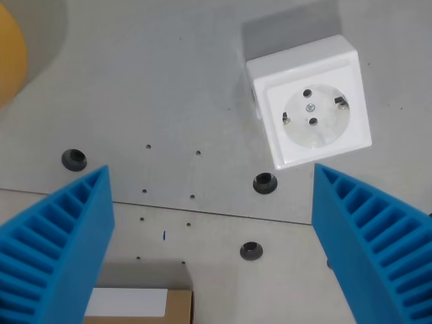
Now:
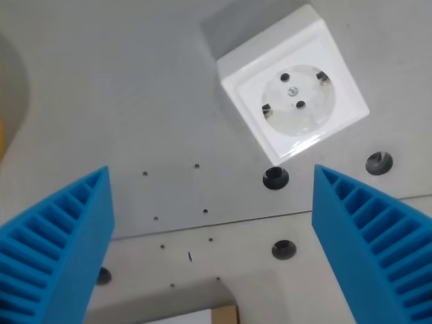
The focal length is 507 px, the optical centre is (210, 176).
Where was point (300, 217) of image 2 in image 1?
[274, 224]
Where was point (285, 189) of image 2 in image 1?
[270, 196]
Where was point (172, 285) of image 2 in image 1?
[138, 258]
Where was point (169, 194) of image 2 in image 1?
[164, 172]
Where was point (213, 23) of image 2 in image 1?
[254, 28]
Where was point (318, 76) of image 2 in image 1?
[336, 100]
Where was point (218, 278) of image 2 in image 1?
[183, 263]
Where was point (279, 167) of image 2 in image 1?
[271, 174]
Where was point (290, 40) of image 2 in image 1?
[325, 62]
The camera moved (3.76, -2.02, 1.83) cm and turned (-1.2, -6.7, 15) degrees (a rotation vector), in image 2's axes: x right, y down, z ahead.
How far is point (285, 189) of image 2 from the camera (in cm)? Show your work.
In image 1: (270, 196)
Lens distortion: small
Corrected for the turn = (270, 196) rotated by (1.2, 6.7, -15) degrees = (332, 161)
Disparity in x = 332 - 285 = 47 px
Pixels from centre = 332 - 210 = 122 px
Depth = (focal length · move right - pixels from centre · move ahead) / disparity = (507 · 3.76 - 122 · 1.83) / 47 = (1906.32 - 223.26) / 47 = 1683.06 / 47 = 35.8 cm
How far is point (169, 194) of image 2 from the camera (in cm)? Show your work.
In image 1: (164, 172)
Lens distortion: small
Corrected for the turn = (164, 172) rotated by (1.2, 6.7, -15) degrees = (222, 166)
Disparity in x = 222 - 169 = 53 px
Pixels from centre = 222 - 210 = 12 px
Depth = (focal length · move right - pixels from centre · move ahead) / disparity = (507 · 3.76 - 12 · 1.83) / 53 = (1906.32 - 21.96) / 53 = 1884.36 / 53 = 35.6 cm
